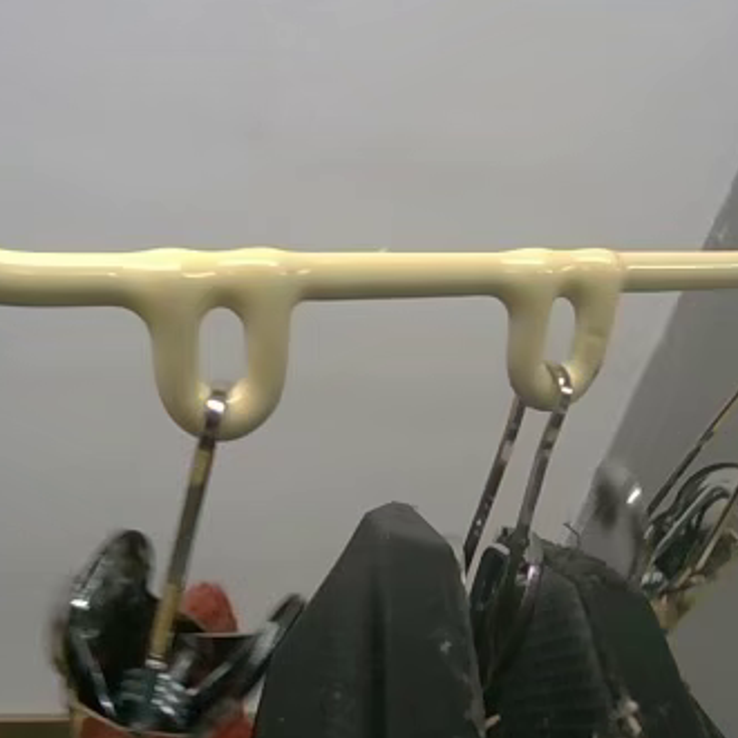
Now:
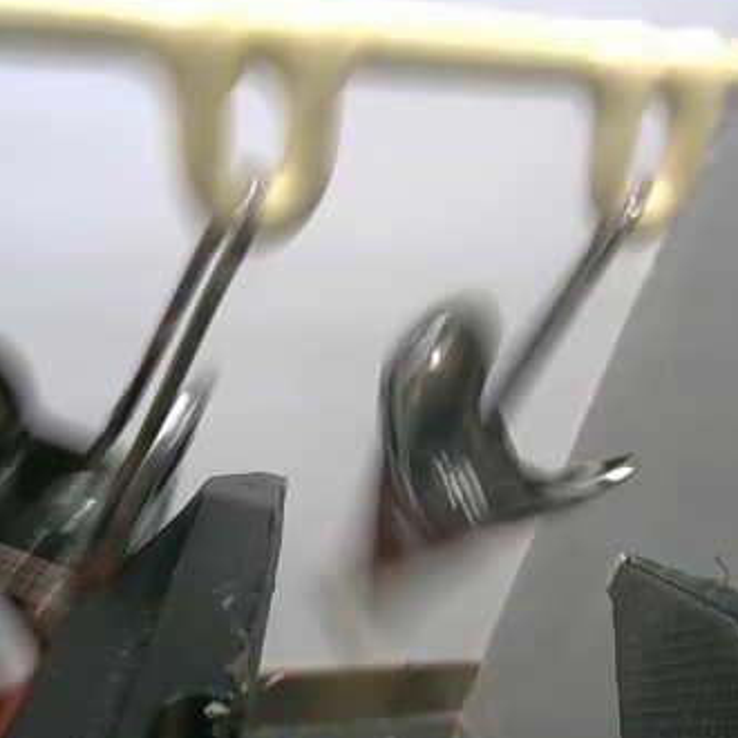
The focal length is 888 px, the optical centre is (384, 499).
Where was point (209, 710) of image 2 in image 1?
on the gripper
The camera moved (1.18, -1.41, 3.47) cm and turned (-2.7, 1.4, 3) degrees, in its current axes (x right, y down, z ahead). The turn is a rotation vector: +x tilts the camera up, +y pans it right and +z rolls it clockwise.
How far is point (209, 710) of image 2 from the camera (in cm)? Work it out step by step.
Match in image 1: it moves with the camera, so can't triangulate
Estimated depth ≈ 6.5 cm
